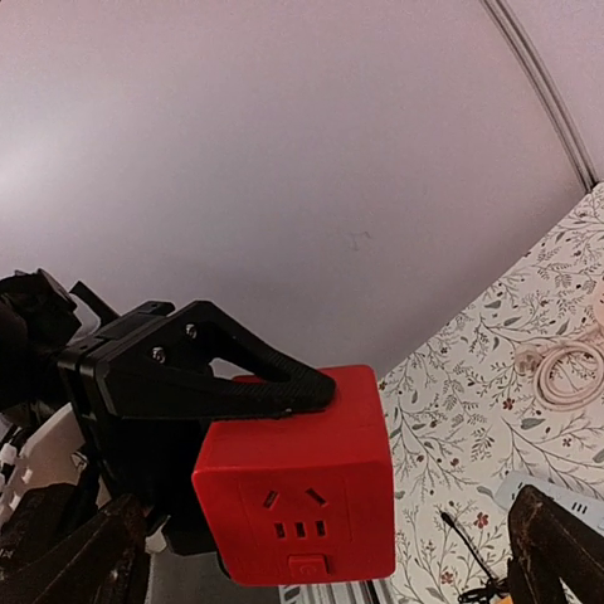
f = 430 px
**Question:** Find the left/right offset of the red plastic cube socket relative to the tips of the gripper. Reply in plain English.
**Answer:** 8 mm left, approximately.

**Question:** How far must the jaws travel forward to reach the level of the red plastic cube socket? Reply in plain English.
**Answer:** Roughly 19 mm.

